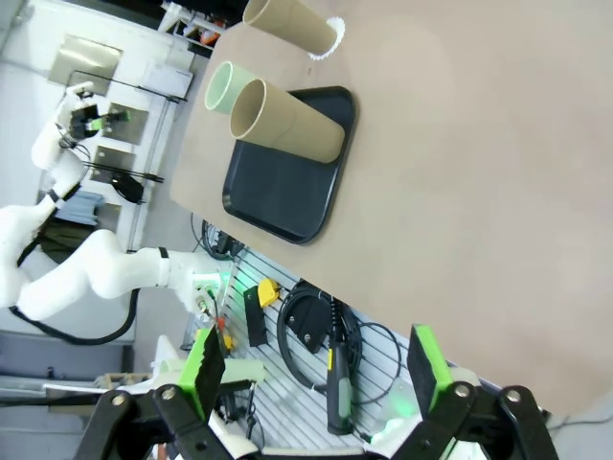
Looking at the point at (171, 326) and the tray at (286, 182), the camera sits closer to the tray at (286, 182).
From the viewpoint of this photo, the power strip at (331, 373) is 60 centimeters away.
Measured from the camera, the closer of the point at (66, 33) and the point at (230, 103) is the point at (230, 103).
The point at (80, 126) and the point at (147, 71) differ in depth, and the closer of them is the point at (80, 126).
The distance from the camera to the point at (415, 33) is 43 centimeters.
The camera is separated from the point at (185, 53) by 371 centimeters.
